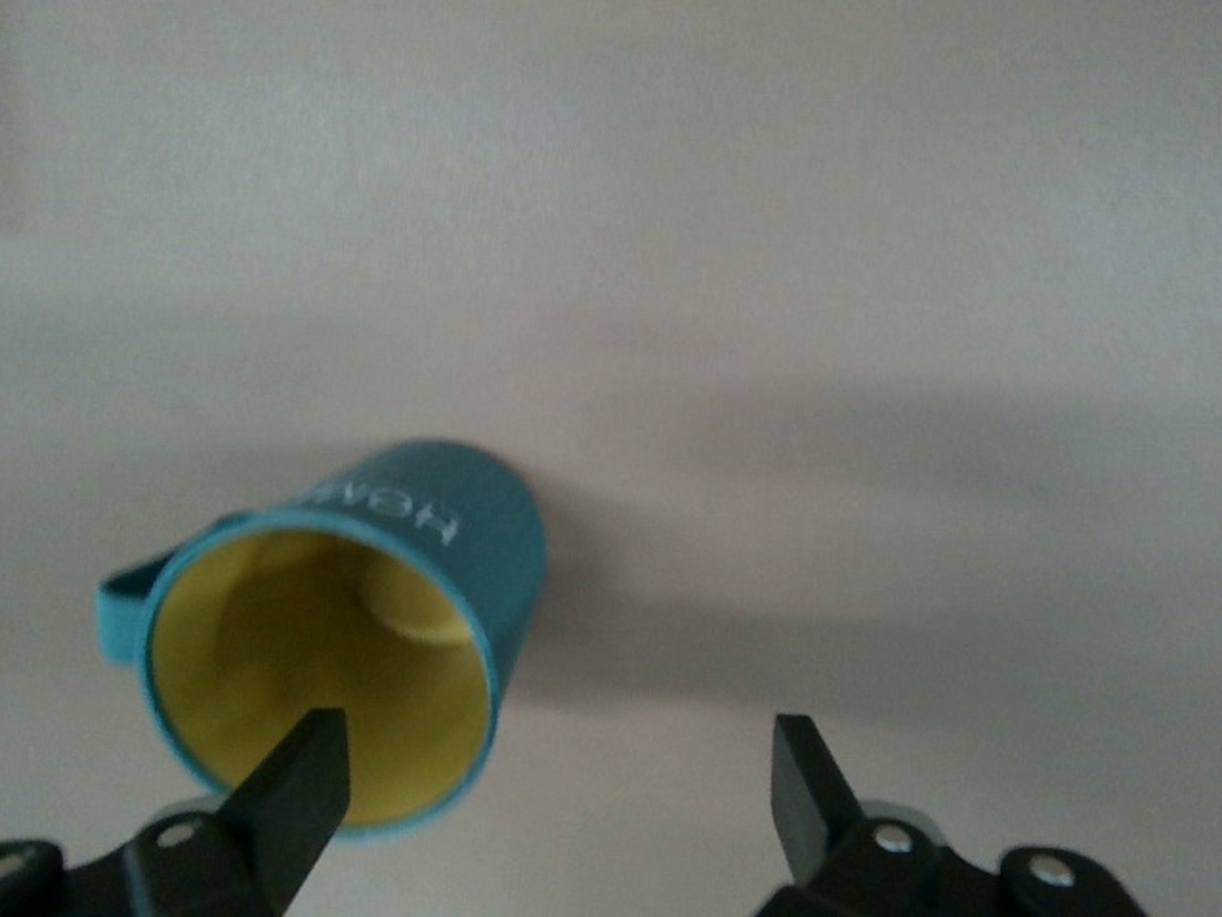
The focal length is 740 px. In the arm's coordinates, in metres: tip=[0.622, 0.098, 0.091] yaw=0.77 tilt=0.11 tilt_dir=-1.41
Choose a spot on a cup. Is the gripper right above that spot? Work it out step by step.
Cup: at (337, 629)
Spot straight below the gripper: (598, 577)
Gap right in the picture ≈ -0.086 m
Gap up in the picture ≈ -0.011 m
Picture right, in the arm's axes = (cos(yaw), sin(yaw)) = (cos(0.77), sin(0.77)) = (0.718, 0.696)
Picture up, in the arm's axes = (-sin(yaw), cos(yaw)) = (-0.696, 0.718)
Move = gap right * picture right + gap up * picture up = -0.086 * (0.718, 0.696) + (-0.011) * (-0.696, 0.718) = (-0.054, -0.068) m
Goal = tip + move = (0.622, 0.098) + (-0.054, -0.068) = (0.568, 0.030) m
Length of the move = sqrt((-0.054)^2 + (-0.068)^2) = 0.087 m
Lined up (within 0.02 m)? 0.087 >= 0.02, so no
